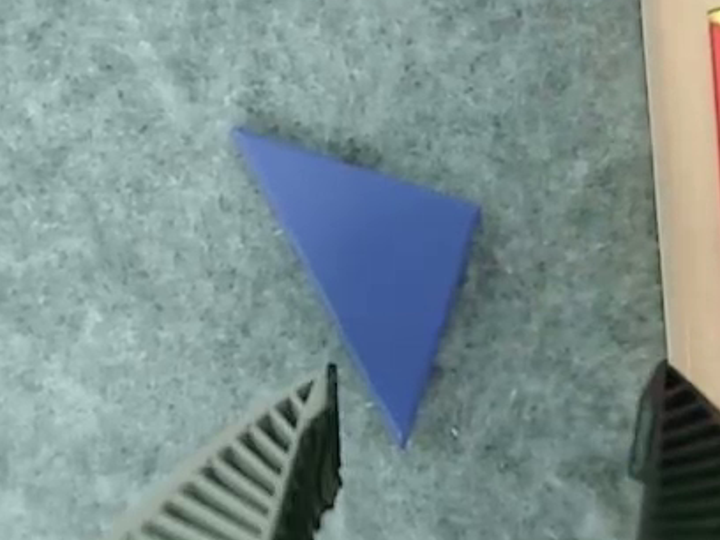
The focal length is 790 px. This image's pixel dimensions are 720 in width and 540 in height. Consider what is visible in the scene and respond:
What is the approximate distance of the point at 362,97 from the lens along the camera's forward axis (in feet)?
0.516

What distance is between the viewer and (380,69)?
157 mm

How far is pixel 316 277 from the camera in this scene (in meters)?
0.148

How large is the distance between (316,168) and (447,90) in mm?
32

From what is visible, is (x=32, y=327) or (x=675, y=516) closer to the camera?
(x=675, y=516)

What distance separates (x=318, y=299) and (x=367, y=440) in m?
0.030

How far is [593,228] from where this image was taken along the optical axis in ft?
0.522

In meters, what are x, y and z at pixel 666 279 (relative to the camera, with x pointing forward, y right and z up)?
(0.155, 0.061, -0.002)

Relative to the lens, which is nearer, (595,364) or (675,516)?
(675,516)

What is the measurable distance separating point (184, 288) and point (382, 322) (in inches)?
1.53

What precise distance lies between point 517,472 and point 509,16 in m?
0.091

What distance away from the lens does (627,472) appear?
0.160 metres

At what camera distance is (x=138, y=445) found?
0.156 meters

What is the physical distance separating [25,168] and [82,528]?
0.225 ft

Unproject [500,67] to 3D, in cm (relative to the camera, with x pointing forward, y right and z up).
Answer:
(15.8, 2.8, 4.0)

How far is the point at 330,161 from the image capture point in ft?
0.482

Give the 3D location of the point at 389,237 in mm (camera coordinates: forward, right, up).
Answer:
(147, 5, 6)

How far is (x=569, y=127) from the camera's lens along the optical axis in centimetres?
15.9

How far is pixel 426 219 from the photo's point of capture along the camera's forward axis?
14.7cm

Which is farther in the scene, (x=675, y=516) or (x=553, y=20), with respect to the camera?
(x=553, y=20)
